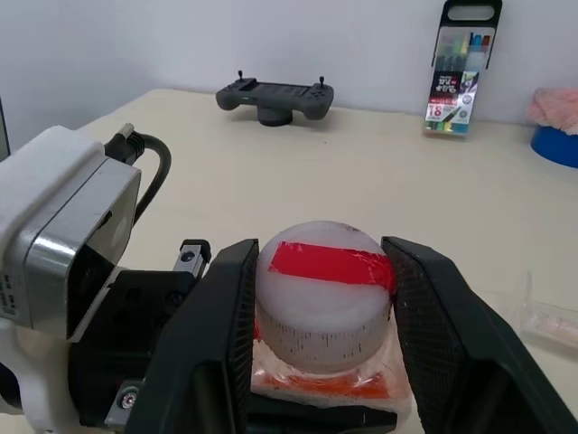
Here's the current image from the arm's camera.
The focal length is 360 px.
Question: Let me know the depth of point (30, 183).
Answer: Somewhere near 0.09 m.

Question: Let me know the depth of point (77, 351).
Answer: Somewhere near 0.12 m.

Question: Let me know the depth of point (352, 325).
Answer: Somewhere near 0.08 m.

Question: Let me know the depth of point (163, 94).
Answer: Somewhere near 0.81 m.

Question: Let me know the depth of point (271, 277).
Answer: Somewhere near 0.09 m.

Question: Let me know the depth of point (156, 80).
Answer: Somewhere near 0.83 m.

